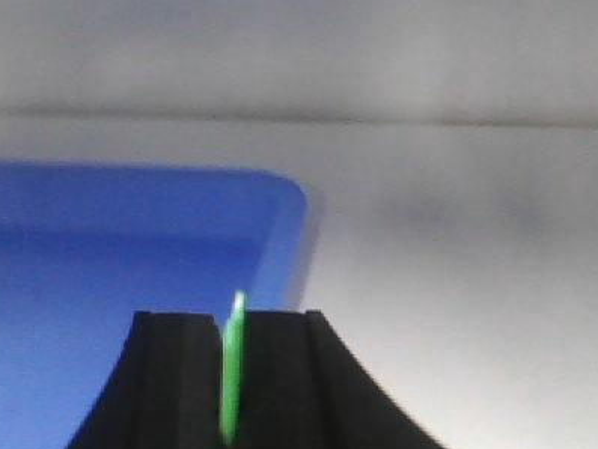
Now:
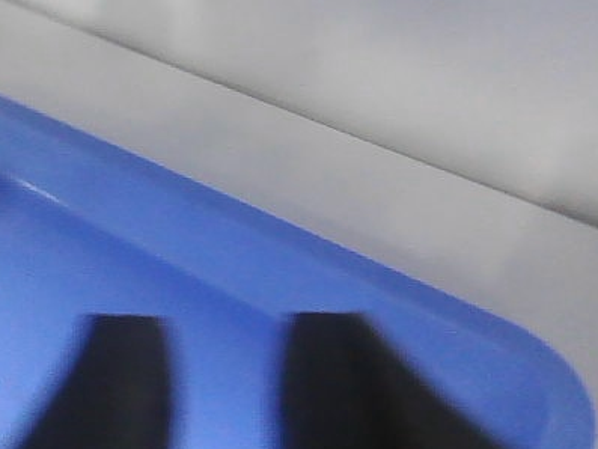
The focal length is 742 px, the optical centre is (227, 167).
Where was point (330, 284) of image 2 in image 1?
[136, 189]
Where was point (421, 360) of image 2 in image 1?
[207, 214]
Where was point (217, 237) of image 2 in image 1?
[52, 191]
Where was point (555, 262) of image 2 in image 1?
[292, 146]
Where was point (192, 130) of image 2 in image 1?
[18, 148]
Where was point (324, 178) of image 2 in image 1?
[127, 147]
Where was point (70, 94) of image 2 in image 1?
out of view
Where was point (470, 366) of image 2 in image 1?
[235, 203]
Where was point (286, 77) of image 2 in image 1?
[80, 91]
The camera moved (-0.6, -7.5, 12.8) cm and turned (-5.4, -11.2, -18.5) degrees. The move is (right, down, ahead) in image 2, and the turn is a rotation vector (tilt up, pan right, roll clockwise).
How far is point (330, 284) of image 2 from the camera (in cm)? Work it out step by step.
Same point in image 1: (136, 189)
Lens distortion: small
With the camera's turn undone = (136, 189) rotated by (5.4, 11.2, 18.5) degrees = (288, 113)
Parallax in y = 113 - 284 = -171 px
Pixels from centre = 113 - 167 = -54 px
Depth = (focal length · move down - pixels from centre · move ahead) / parallax = (742 · (-7.5) - (-54) · 12.8) / (-171) = (-5565 - (-691.2)) / (-171) = -4873.8 / (-171) = 28.5 cm
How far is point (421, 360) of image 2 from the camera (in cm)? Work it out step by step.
Same point in image 1: (207, 214)
Lens distortion: small
With the camera's turn undone = (207, 214) rotated by (5.4, 11.2, 18.5) degrees = (348, 160)
Parallax in y = 160 - 360 = -200 px
Pixels from centre = 160 - 167 = -7 px
Depth = (focal length · move down - pixels from centre · move ahead) / parallax = (742 · (-7.5) - (-7) · 12.8) / (-200) = (-5565 - (-89.6)) / (-200) = -5475.4 / (-200) = 27.4 cm
